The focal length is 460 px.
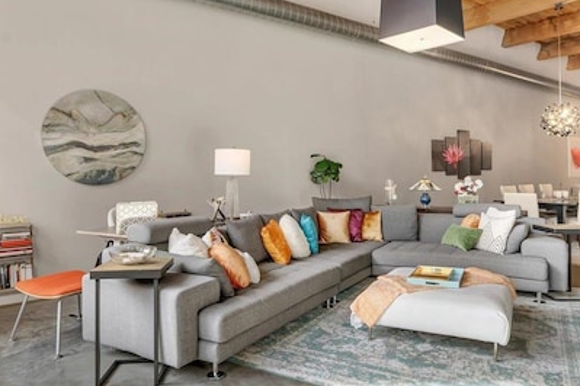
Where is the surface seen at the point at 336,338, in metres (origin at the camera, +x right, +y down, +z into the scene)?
(0.35, 1.09, 3.53)

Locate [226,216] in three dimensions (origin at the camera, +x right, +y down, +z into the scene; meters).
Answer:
(-0.74, 0.27, 5.35)

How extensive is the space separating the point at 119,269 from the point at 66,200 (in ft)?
8.13

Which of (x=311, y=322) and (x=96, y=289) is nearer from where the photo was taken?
(x=96, y=289)

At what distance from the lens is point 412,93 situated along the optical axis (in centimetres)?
846

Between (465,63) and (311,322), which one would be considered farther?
(465,63)

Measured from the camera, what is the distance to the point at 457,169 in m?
9.40

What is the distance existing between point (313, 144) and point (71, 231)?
349 cm

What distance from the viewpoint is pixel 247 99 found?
6.08 meters

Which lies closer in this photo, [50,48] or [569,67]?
[50,48]

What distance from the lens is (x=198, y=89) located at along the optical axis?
5616 millimetres

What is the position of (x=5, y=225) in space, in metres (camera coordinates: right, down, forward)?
(-2.63, 0.29, 4.33)

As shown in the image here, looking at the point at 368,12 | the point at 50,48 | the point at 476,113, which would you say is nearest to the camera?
the point at 50,48

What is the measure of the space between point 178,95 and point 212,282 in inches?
119

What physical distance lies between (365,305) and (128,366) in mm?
1692

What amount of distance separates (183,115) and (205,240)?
7.50 ft

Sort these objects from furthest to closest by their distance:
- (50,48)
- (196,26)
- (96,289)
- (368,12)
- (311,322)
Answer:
1. (368,12)
2. (196,26)
3. (50,48)
4. (311,322)
5. (96,289)

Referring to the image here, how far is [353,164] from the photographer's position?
7472mm

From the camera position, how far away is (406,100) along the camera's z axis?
8368 mm

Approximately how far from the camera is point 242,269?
3491mm

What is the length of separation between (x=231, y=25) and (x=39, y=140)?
2.70 meters

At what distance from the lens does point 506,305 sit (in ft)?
10.5

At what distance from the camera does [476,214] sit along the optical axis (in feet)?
17.4
